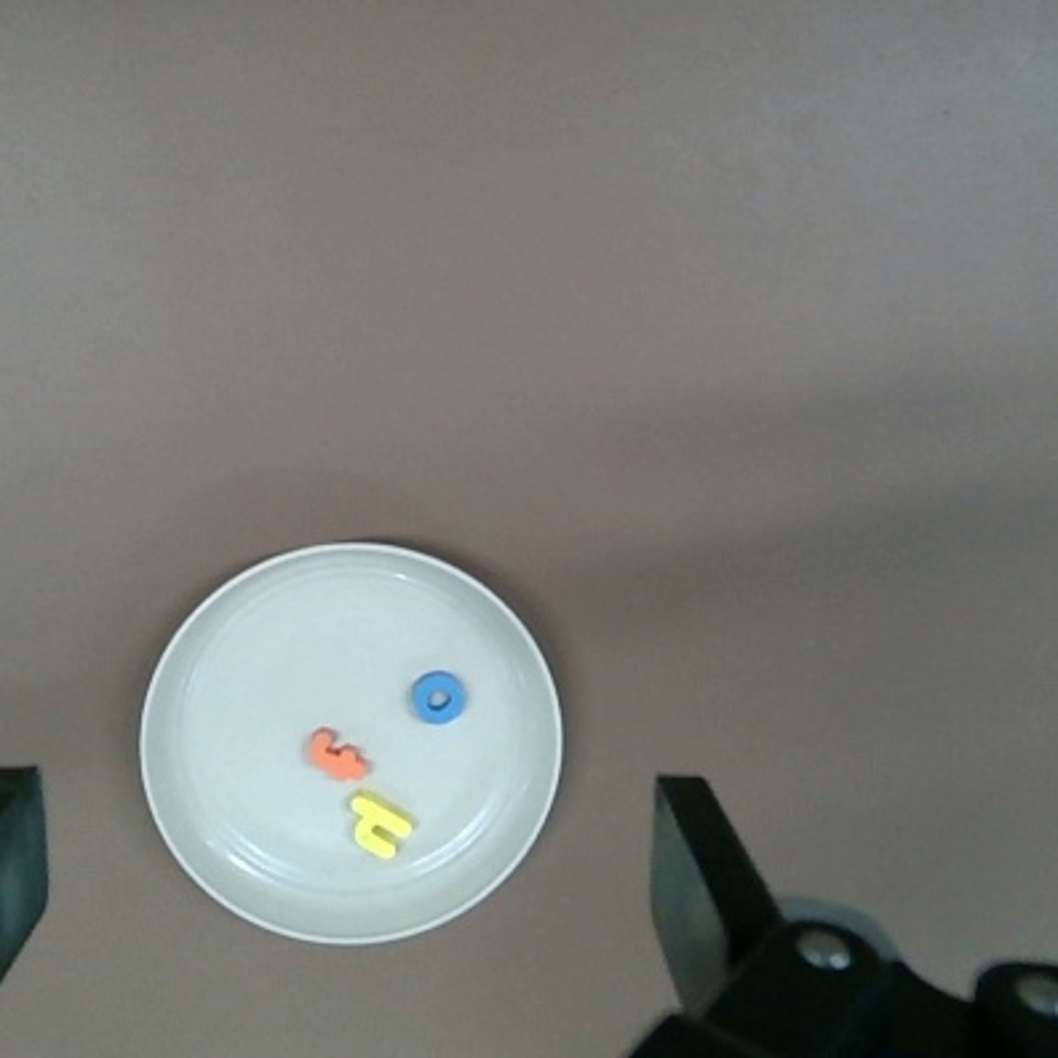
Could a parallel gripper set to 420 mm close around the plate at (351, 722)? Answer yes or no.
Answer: yes
